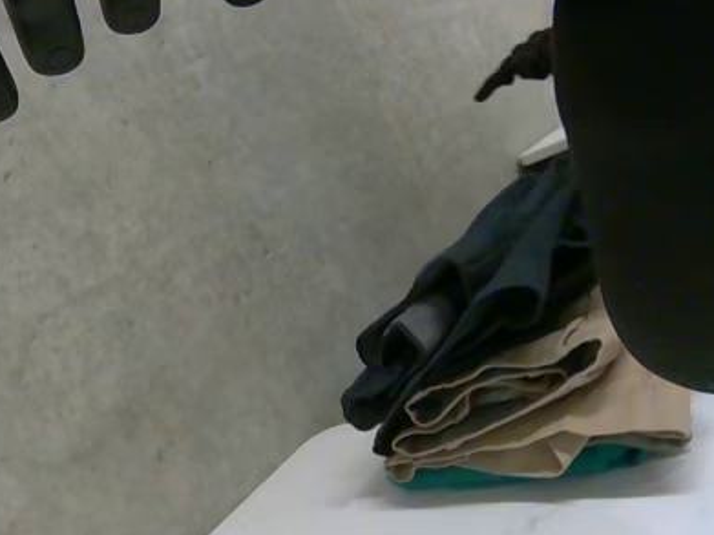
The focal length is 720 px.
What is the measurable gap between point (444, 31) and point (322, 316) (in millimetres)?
857

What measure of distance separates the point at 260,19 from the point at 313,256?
1.255ft

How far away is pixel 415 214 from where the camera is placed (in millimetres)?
1315

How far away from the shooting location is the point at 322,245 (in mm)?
1082

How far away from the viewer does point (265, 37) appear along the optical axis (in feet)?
3.635

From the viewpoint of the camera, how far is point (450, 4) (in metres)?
1.683

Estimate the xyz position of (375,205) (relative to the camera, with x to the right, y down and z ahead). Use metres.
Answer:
(0.028, -0.104, 1.223)

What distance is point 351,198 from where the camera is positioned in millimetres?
1174

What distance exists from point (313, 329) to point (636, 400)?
0.545m

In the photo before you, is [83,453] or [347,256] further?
[347,256]

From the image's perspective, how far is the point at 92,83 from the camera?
82.1 cm

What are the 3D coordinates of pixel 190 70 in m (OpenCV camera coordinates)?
(-0.226, -0.268, 0.959)

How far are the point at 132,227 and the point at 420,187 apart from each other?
0.671 meters

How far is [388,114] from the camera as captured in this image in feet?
4.374

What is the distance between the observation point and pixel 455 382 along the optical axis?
584 millimetres

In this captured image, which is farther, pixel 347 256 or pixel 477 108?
pixel 477 108

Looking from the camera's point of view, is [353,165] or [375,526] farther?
[353,165]

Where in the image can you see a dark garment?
[486, 287]
